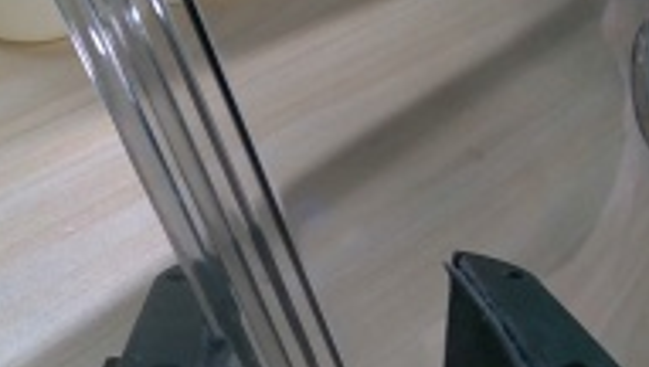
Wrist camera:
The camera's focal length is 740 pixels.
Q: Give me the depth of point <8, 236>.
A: 6.5 inches
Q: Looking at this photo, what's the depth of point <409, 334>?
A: 7.2 inches
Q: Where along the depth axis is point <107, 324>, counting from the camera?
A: 6.4 inches
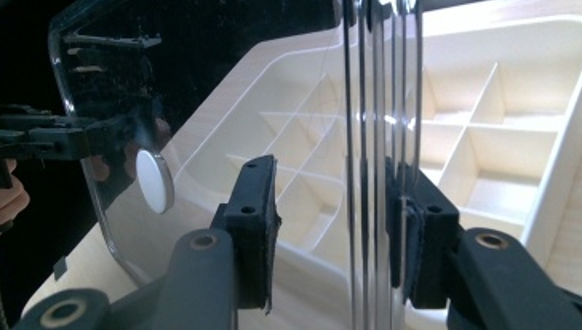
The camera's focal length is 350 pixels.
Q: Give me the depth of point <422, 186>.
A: 3.3 inches
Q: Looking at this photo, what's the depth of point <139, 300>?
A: 2.4 inches
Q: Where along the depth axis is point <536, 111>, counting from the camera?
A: 10.1 inches
